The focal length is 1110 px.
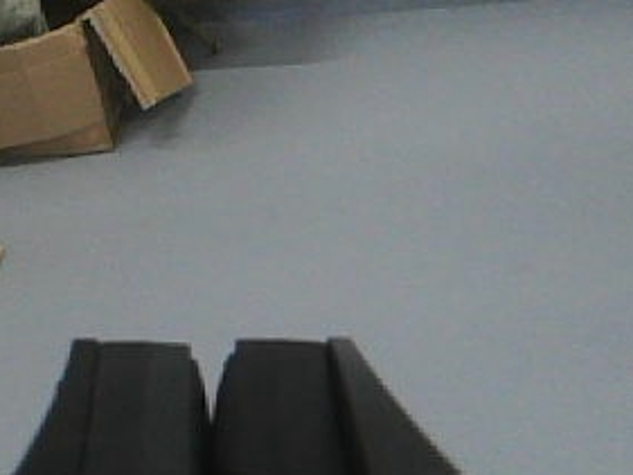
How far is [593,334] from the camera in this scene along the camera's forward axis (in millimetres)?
1524

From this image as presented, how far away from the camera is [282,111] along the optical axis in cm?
210.8

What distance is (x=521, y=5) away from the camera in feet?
7.934

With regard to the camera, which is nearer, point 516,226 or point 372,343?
point 372,343

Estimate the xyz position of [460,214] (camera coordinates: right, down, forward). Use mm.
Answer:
(223, -36, 1773)

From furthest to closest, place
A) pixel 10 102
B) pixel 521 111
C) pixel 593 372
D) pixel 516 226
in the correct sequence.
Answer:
pixel 521 111 → pixel 10 102 → pixel 516 226 → pixel 593 372

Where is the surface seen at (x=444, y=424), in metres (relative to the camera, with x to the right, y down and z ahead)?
(0.151, 0.221, 1.386)

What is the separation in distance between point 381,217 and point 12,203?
24.99 inches

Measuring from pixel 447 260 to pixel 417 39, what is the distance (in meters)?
0.786

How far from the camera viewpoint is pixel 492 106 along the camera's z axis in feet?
6.737

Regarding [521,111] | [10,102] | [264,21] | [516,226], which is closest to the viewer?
[516,226]

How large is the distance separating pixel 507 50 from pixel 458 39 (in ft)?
0.380

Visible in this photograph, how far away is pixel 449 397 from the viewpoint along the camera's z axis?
4.719 ft

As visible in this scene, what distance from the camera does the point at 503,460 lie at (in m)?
1.350

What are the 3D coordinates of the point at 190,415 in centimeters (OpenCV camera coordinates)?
(-1.3, 1.9, 11.9)

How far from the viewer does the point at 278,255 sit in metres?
1.712

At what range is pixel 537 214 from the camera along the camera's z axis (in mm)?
1759

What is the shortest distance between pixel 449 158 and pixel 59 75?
683 mm

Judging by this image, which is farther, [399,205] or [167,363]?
[399,205]

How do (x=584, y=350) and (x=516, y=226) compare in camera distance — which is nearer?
(x=584, y=350)

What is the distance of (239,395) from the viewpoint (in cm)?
12.7

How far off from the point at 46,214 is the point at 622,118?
1.005m

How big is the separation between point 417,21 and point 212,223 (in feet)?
2.760
